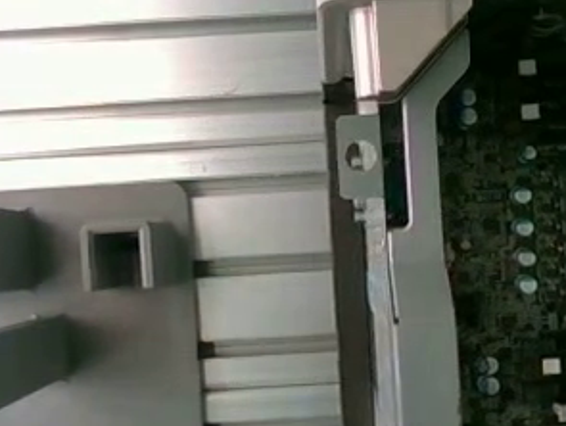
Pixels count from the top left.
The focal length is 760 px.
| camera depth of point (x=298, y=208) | 37.6 centimeters |
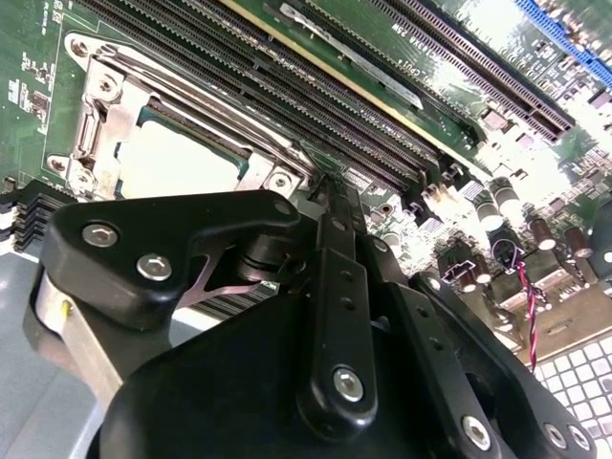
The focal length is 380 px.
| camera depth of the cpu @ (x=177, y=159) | 14.4 centimeters |
